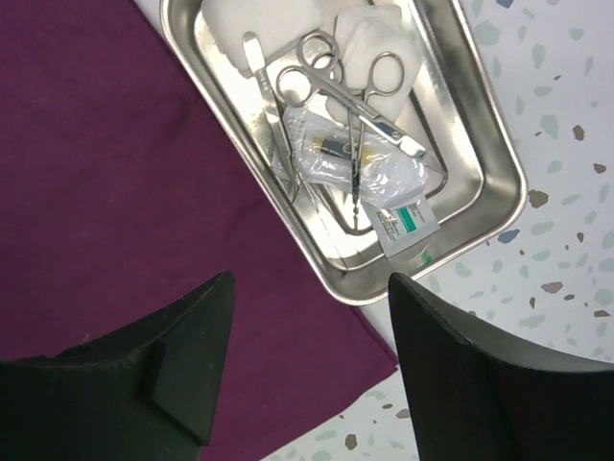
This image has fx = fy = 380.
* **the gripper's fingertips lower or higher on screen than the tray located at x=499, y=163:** Lower
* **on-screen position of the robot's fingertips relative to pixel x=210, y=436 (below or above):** Above
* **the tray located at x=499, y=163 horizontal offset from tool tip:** Right 13.5 centimeters
